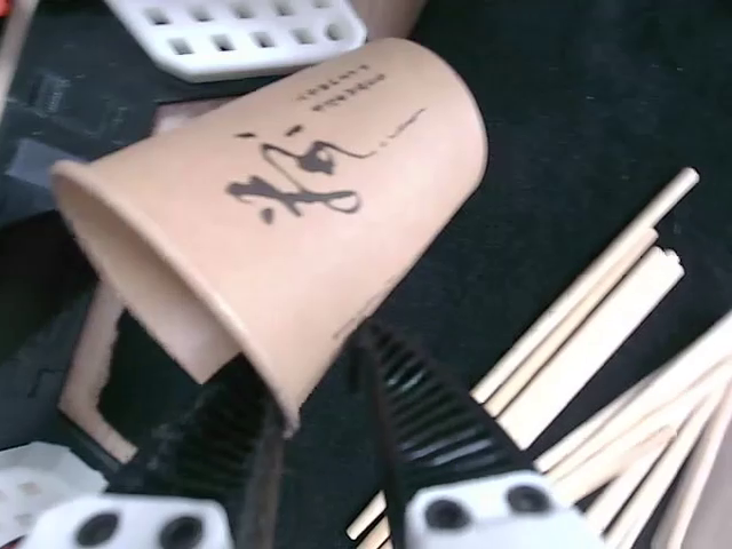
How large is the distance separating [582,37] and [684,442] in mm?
178

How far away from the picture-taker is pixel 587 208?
0.200 metres

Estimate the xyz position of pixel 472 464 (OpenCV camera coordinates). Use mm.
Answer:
(19, 33, 87)

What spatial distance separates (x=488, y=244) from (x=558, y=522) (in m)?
0.129

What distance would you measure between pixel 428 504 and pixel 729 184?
0.206 m

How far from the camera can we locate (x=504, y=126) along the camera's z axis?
186 millimetres

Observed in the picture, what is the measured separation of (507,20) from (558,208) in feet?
0.229

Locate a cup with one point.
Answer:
(287, 205)

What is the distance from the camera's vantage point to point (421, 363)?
0.353ft

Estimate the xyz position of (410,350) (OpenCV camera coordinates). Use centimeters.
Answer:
(1.1, 1.8, 11.1)

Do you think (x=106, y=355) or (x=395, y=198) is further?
(x=106, y=355)

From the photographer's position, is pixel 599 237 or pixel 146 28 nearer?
pixel 146 28

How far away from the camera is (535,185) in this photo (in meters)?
0.193

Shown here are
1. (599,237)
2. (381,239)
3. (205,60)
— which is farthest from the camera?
(599,237)

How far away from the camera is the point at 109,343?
6.76 inches

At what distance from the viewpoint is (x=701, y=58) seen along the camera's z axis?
0.650ft

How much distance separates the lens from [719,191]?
0.211 meters

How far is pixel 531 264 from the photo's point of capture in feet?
0.652
